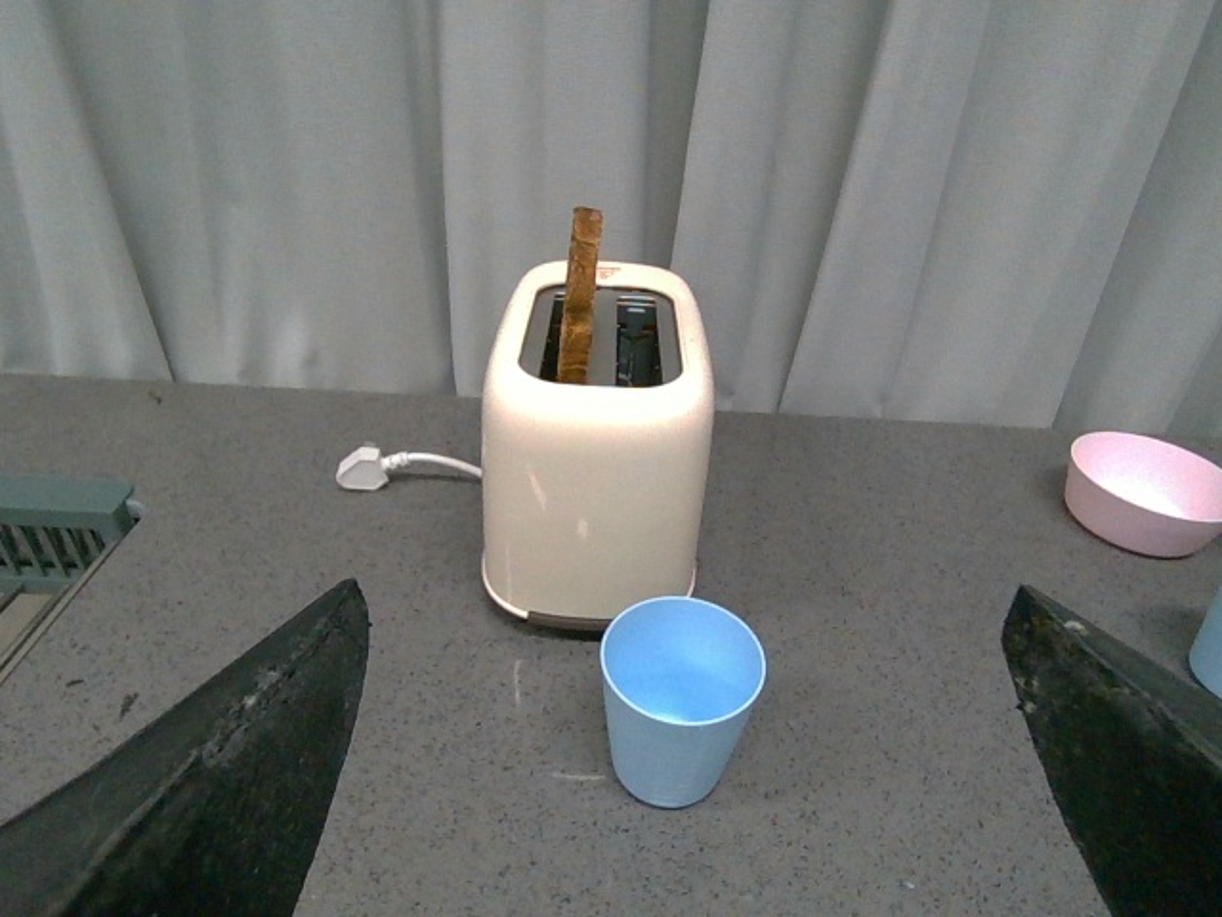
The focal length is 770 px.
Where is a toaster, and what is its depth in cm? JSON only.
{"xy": [596, 467], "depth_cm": 40.0}
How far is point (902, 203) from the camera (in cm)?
59.5
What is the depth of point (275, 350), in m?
0.712
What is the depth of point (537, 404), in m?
0.389
